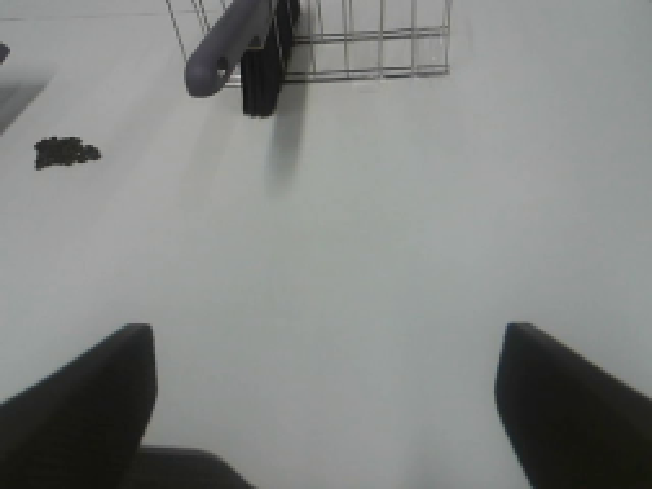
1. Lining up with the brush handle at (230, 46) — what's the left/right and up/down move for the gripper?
Left 2.8 inches, up 2.4 inches.
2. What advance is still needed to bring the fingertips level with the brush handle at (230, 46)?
13.5 inches.
